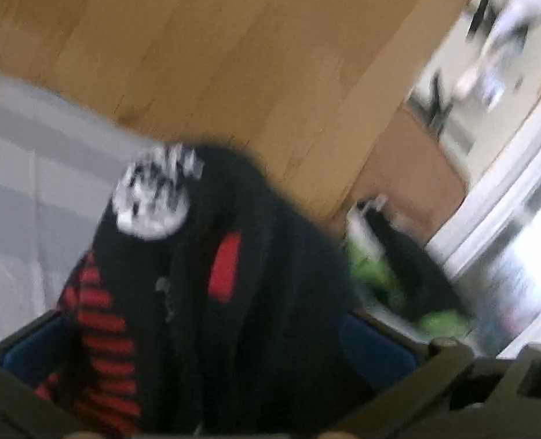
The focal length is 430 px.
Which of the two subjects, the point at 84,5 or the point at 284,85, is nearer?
the point at 84,5

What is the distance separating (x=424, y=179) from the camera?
77.3cm

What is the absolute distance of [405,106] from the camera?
65.1 cm

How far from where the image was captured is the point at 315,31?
1.696 feet

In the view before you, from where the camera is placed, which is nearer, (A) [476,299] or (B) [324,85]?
(B) [324,85]

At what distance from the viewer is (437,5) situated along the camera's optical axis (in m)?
0.56

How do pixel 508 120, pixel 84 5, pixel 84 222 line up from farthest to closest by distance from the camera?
pixel 508 120 → pixel 84 5 → pixel 84 222

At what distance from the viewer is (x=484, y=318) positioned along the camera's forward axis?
85.4cm

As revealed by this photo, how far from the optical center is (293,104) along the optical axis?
571 mm

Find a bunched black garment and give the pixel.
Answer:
(223, 280)

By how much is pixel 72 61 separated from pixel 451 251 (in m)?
0.85

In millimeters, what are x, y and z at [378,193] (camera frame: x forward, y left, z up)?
(740, -190, 45)

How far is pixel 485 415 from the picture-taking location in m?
0.07

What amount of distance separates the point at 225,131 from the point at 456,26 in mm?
416

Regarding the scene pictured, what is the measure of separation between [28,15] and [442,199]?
2.583 ft

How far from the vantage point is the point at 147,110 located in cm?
49.3

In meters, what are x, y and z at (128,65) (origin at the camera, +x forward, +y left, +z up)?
(0.452, 0.158, 0.178)

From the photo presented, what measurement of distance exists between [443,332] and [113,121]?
0.51m
